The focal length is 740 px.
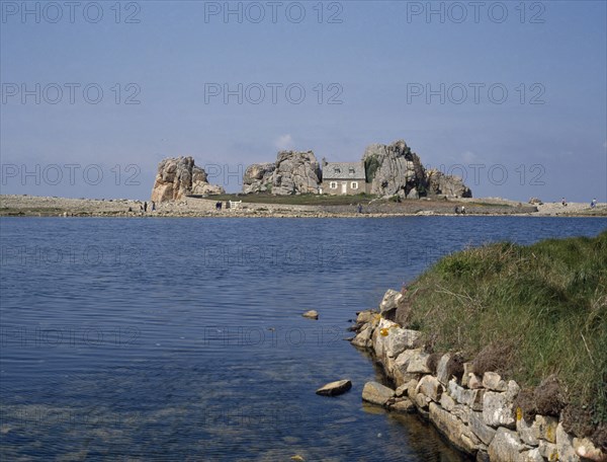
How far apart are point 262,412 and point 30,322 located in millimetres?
13194

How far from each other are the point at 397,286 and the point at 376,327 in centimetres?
1301

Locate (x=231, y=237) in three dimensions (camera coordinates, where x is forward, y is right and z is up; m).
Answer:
(76.06, -7.46, -0.68)

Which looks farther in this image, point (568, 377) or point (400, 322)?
point (400, 322)

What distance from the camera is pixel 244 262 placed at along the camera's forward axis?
158 feet

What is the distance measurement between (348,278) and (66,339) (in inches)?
783

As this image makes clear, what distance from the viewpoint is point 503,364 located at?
12.9m

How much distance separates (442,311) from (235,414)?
17.6 feet

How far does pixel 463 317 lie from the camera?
15.9 meters

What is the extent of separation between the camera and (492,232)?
79125 mm

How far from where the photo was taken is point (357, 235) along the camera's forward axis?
78.9m

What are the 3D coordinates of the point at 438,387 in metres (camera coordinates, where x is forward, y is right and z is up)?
(14.73, 2.70, -3.12)

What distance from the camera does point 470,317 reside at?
15617mm

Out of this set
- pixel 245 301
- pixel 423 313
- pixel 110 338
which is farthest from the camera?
pixel 245 301

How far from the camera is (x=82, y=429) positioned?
46.2ft

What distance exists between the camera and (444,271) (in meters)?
20.8

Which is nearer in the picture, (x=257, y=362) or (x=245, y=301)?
(x=257, y=362)

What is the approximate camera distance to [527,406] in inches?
443

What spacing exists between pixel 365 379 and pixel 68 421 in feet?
23.8

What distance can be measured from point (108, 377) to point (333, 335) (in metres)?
8.08

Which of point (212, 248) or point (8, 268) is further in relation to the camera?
point (212, 248)

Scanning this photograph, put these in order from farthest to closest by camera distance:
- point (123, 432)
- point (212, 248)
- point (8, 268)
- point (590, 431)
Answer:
point (212, 248), point (8, 268), point (123, 432), point (590, 431)

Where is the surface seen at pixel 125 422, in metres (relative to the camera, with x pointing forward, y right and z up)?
(14.48, -3.49, -3.77)
